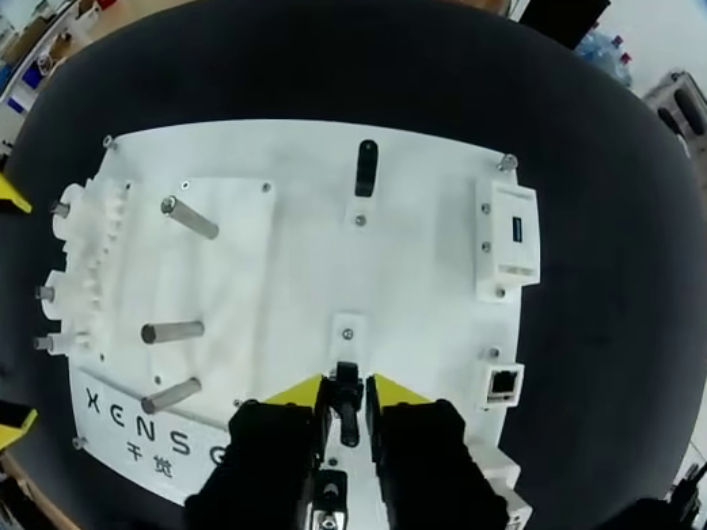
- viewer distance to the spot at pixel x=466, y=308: 5 inches
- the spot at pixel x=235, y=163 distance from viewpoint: 6 inches
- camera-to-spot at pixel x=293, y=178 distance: 6 inches
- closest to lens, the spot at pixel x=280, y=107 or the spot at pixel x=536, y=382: the spot at pixel x=536, y=382
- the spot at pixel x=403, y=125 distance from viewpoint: 6 inches
